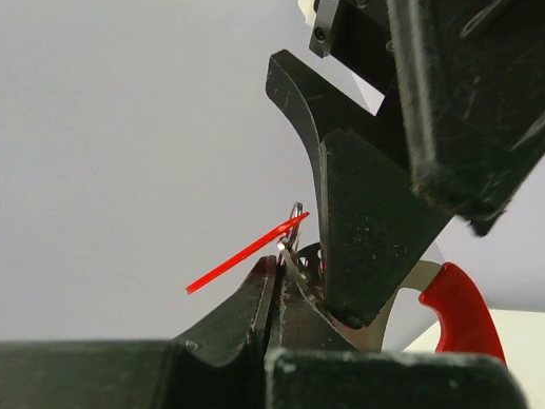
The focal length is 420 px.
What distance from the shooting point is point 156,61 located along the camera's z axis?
737 millimetres

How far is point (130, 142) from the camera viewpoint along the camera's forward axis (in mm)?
709

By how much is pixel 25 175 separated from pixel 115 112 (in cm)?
16.8

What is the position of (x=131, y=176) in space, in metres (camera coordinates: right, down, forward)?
(-0.236, -0.046, 0.706)

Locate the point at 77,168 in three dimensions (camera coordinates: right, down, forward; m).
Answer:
(-0.308, -0.057, 0.670)

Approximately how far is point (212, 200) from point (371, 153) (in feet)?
2.119

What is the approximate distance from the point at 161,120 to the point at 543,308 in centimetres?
83.2

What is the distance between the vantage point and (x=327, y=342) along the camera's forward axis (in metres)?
0.078

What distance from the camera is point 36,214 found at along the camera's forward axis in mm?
640

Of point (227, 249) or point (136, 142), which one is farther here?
point (227, 249)

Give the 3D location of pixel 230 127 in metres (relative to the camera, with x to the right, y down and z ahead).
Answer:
(-0.079, -0.145, 0.794)

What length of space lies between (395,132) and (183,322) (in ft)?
2.189

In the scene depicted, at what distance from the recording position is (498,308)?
2.996 feet

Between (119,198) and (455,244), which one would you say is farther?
(455,244)

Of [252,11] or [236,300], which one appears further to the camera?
[252,11]

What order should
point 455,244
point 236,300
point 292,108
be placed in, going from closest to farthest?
point 236,300 → point 292,108 → point 455,244

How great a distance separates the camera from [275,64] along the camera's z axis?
6.96 inches

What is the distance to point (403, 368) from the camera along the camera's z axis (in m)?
0.032

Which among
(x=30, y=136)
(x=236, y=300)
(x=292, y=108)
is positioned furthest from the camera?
(x=30, y=136)

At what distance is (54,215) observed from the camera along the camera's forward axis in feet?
2.136

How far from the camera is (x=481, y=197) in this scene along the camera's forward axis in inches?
3.42

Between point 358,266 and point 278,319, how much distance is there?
0.042 m

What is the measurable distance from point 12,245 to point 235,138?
0.405 m
